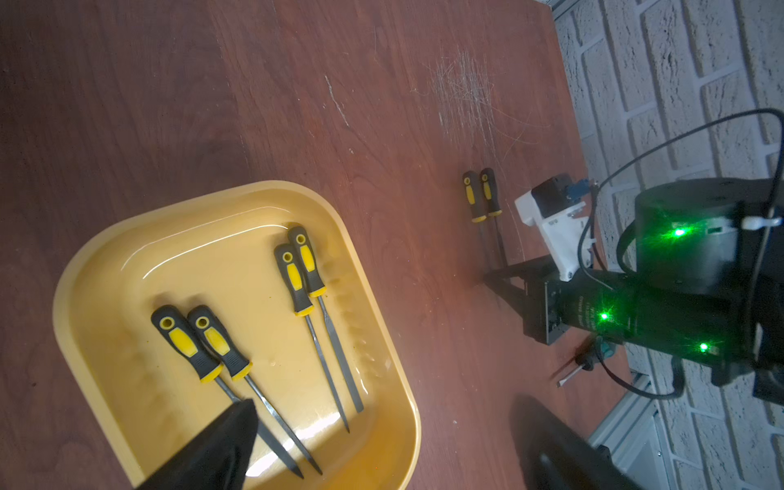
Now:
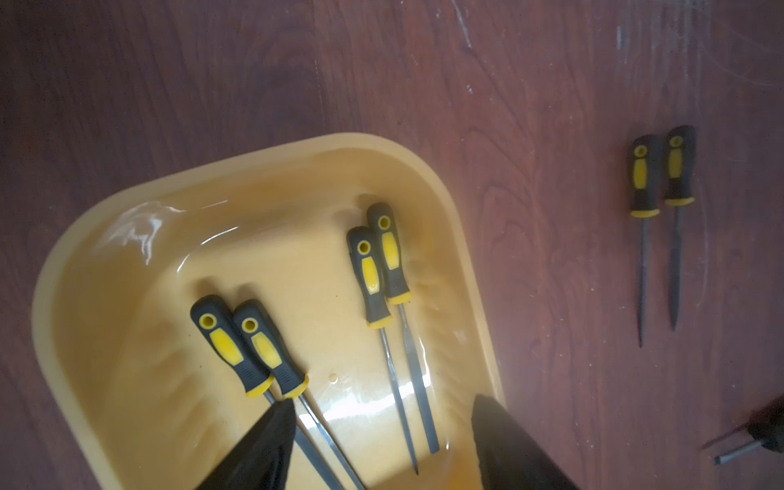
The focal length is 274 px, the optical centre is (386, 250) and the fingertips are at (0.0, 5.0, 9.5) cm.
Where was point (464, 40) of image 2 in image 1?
[344, 121]
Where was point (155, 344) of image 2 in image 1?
[119, 350]
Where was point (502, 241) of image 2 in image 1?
[388, 248]
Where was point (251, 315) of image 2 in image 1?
[203, 314]
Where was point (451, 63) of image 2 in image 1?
[336, 135]
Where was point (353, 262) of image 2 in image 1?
[280, 269]
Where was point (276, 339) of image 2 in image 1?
[224, 331]
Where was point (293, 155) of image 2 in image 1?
[228, 197]
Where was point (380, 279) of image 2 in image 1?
[302, 279]
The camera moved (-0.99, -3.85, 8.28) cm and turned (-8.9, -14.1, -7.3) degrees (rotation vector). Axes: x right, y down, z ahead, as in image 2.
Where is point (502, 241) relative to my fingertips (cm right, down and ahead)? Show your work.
In image 1: (388, 248)
Lens distortion: small
With the camera's turn undone = (388, 248) rotated by (8.9, 14.1, 7.3) degrees = (460, 209)
Disparity in x = 460 − 502 = -42 px
Pixels from centre = 460 − 386 = 74 px
Depth = (focal length × move right − pixels from centre × move ahead) / disparity = (274 × (-0.99) − 74 × 8.28) / (-42) = (-271.26 − 612.72) / (-42) = -883.98 / (-42) = 21.0 cm
Right of the camera = (x − centre x) × depth / focal length = (502 − 386) × 21.0 / 274 = 8.9 cm
Down from the camera = (y − centre y) × depth / focal length = (241 − 250) × 21.0 / 274 = -0.7 cm
Offset = (right, down, depth) − fingertips = (8.9, -0.7, 21.0) − (0.0, 5.0, 9.5) = (8.9, -5.7, 11.5) cm
If I closed now, would that point be between the fingertips? no
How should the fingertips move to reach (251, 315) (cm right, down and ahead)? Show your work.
In image 1: (203, 314)
Lens distortion: small
With the camera's turn undone = (203, 314) rotated by (8.9, 14.1, 7.3) degrees = (287, 249)
Disparity in y = 249 − 315 = -66 px
Pixels from centre = 249 − 250 = -1 px
Depth = (focal length × move down − pixels from centre × move ahead) / disparity = (274 × (-3.85) − (-1) × 8.28) / (-66) = (-1054.9 − (-8.28)) / (-66) = -1046.62 / (-66) = 15.9 cm
Right of the camera ≈ -7.8 cm
Down from the camera ≈ 3.5 cm
Offset = (right, down, depth) − fingertips = (-7.8, 3.5, 15.9) − (0.0, 5.0, 9.5) = (-7.8, -1.5, 6.4) cm
If I closed now, would that point be between the fingertips? no
